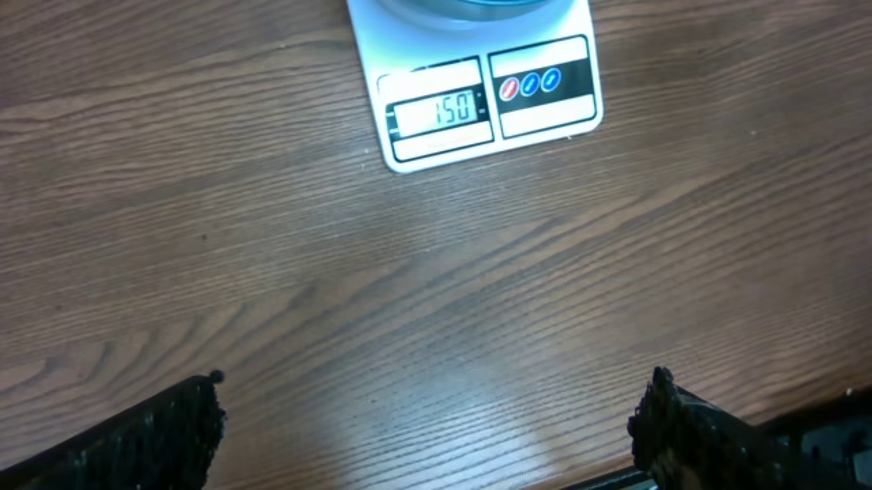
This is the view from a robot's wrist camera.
Lateral offset, tool tip to the scale display seen at (443,110)? Right by 0.004 m
Given the gripper's current pointing direction, how far ahead of the fingertips is the scale display seen at (443,110)? 0.229 m
Should the gripper go up or down in the onboard camera view so it's aimed squarely at the scale display seen at (443,110)? Up
